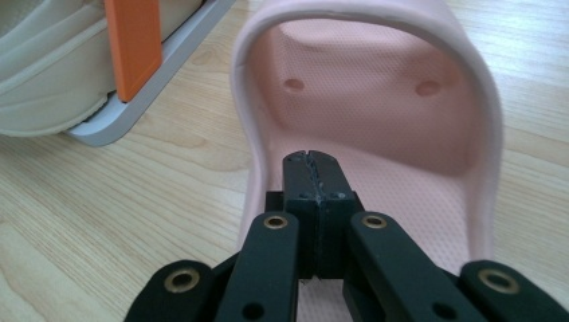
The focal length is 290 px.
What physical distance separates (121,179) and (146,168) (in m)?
0.016

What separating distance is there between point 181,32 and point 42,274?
170mm

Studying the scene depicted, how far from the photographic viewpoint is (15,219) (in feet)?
0.558

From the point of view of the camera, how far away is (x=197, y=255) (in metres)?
0.139

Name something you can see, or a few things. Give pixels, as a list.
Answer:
- loose pink slipper (403,101)

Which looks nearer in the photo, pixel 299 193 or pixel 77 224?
pixel 299 193

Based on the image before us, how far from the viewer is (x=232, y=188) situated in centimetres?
15.3

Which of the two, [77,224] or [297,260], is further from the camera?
[77,224]

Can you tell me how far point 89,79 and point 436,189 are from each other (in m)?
0.192

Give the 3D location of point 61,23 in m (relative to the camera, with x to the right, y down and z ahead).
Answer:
(-0.119, -0.073, 0.154)

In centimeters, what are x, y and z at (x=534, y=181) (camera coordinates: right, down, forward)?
(11.0, 0.9, 12.7)

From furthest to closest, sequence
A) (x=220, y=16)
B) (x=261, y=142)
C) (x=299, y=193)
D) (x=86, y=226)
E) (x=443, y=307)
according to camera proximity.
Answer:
(x=220, y=16) → (x=86, y=226) → (x=261, y=142) → (x=299, y=193) → (x=443, y=307)

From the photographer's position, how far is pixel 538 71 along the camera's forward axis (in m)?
0.153

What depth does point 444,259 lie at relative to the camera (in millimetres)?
93

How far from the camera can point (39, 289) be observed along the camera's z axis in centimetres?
14.6

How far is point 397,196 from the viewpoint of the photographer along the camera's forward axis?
0.370ft

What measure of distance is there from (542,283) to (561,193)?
40 millimetres

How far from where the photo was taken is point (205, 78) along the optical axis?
0.199 metres
